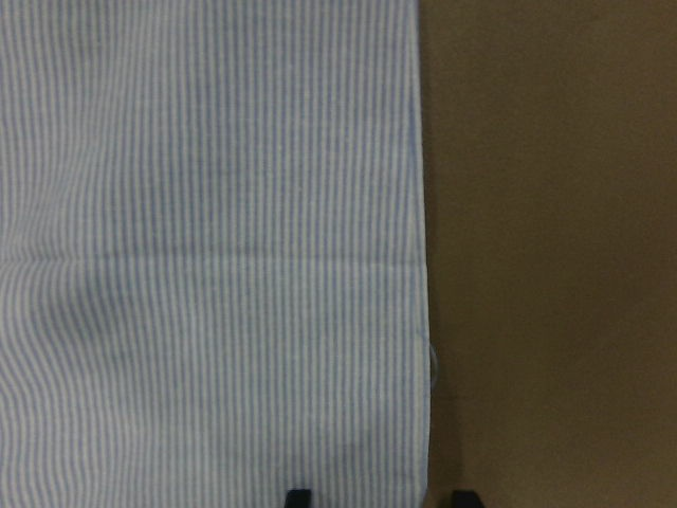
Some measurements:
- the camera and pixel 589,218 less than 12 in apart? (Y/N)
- Y
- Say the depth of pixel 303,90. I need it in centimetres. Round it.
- 14 cm
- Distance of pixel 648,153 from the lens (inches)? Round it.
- 6 in
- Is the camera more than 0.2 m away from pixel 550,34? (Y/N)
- N
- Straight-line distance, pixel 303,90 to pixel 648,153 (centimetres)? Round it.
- 10 cm
